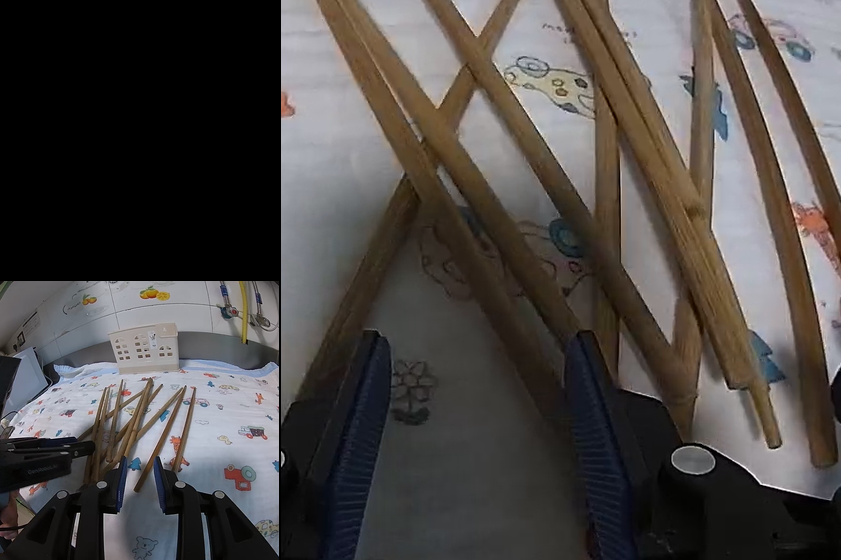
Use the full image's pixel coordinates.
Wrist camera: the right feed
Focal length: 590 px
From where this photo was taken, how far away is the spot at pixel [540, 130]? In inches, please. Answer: I'd estimate 7.0 inches.
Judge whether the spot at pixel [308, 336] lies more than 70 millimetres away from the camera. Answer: Yes
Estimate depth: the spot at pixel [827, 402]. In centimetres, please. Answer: It's 15.7 centimetres away.
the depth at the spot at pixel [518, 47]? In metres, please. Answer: I'd say 0.193 metres.
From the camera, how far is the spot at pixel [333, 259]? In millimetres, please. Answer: Looks like 142 millimetres.
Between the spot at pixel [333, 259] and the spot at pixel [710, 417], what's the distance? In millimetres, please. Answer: About 106 millimetres, straight-line.
